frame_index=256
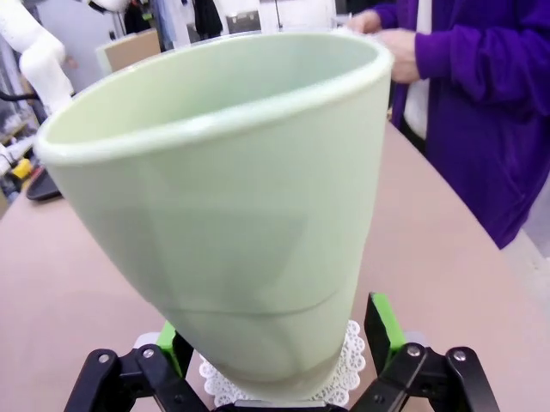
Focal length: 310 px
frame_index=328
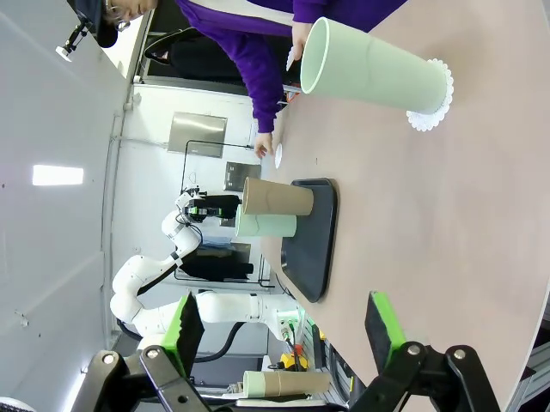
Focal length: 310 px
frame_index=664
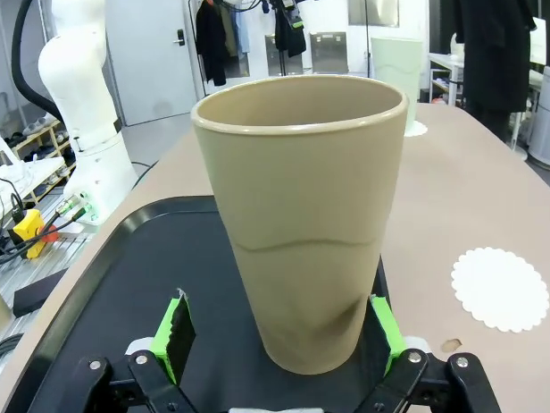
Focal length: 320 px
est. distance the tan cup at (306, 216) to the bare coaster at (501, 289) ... 217 millimetres.
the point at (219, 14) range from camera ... 3115 millimetres.
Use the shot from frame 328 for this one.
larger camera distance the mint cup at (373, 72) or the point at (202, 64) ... The point at (202, 64).
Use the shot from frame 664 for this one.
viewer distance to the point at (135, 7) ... 3173 millimetres.
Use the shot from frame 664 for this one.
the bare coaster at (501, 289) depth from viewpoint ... 215 millimetres.
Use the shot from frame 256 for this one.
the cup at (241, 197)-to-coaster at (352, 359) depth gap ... 106 millimetres.
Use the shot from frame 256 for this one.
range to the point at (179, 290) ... 67 millimetres.
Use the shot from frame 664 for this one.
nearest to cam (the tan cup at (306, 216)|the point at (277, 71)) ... The tan cup at (306, 216).
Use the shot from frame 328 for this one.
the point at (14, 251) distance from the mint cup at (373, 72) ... 2667 millimetres.
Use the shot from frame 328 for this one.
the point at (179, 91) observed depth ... 4342 millimetres.
